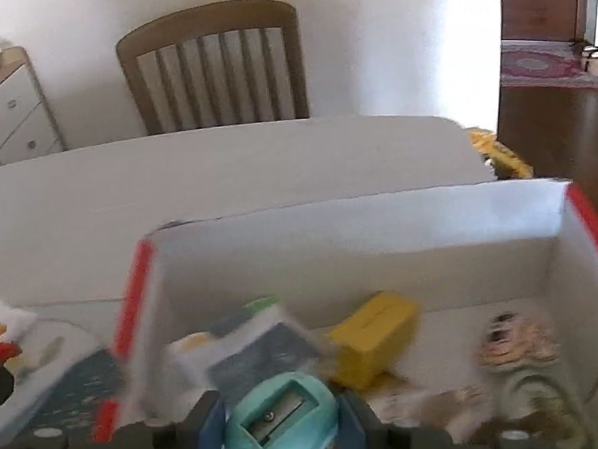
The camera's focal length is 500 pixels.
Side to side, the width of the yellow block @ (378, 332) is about 4.0 cm.
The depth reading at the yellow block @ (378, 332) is 28.7 cm.
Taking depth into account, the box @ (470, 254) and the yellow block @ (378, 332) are 8.1 cm apart.
